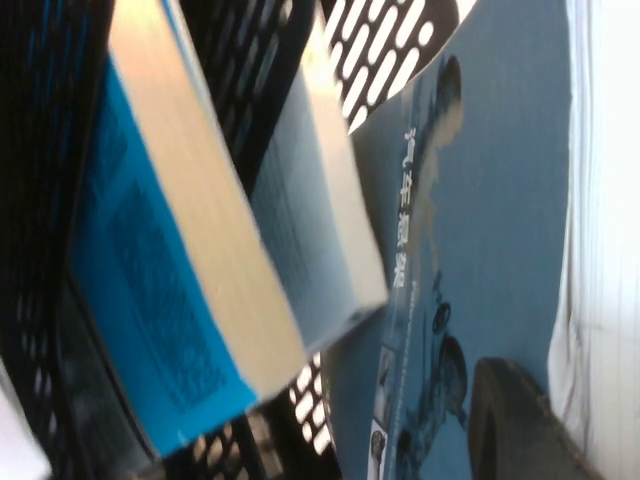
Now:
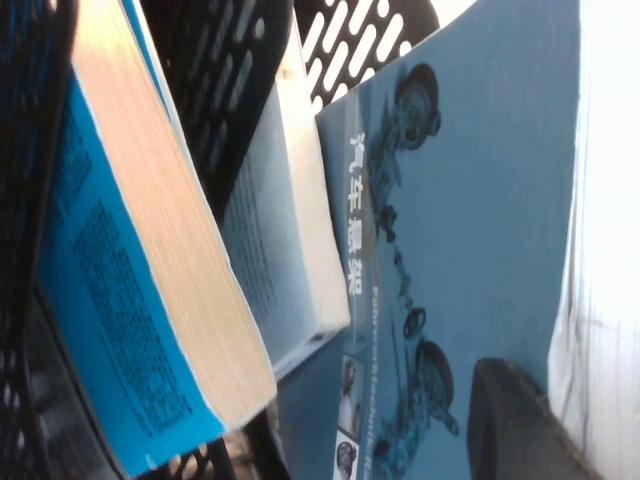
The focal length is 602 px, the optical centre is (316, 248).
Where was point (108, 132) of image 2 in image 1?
[143, 113]
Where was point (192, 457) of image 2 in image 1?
[217, 440]
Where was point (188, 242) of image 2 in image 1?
[221, 220]
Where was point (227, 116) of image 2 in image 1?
[252, 100]
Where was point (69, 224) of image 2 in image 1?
[103, 206]
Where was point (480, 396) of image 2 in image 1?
on the gripper
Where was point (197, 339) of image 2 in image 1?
[230, 313]
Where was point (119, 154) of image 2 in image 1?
[154, 134]
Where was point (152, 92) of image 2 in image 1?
[184, 75]
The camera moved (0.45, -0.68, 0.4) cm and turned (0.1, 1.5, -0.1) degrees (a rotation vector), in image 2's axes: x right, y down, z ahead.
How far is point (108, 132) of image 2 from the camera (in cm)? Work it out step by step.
Same point in image 1: (143, 113)
Lens distortion: small
Without the rotation = (143, 113) rotated by (-0.1, -1.5, 0.1) degrees = (126, 113)
Parallax in y = 113 − 132 = -19 px
Pixels from centre = 113 − 248 = -135 px
Depth = (focal length × move down − pixels from centre × move ahead) ÷ parallax = (602 × (-0.68) − (-135) × 0.4) ÷ (-19) = (-409.36 − (-54)) ÷ (-19) = -355.36 ÷ (-19) = 18.7 cm
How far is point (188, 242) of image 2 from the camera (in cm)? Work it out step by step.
Same point in image 1: (221, 220)
Lens distortion: small
Without the rotation = (221, 220) rotated by (-0.1, -1.5, 0.1) degrees = (205, 221)
Parallax in y = 221 − 242 = -21 px
Pixels from centre = 221 − 248 = -27 px
Depth = (focal length × move down − pixels from centre × move ahead) ÷ parallax = (602 × (-0.68) − (-27) × 0.4) ÷ (-21) = (-409.36 − (-10.8)) ÷ (-21) = -398.56 ÷ (-21) = 19.0 cm
